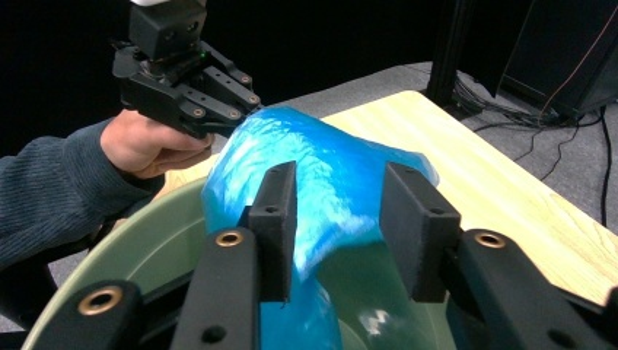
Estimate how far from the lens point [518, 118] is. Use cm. 142.4 cm
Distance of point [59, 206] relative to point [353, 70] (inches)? 55.9 in
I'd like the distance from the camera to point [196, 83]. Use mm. 227 mm
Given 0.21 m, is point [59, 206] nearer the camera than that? No
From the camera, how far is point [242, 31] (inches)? 47.0 in
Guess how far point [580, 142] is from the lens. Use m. 1.329 m
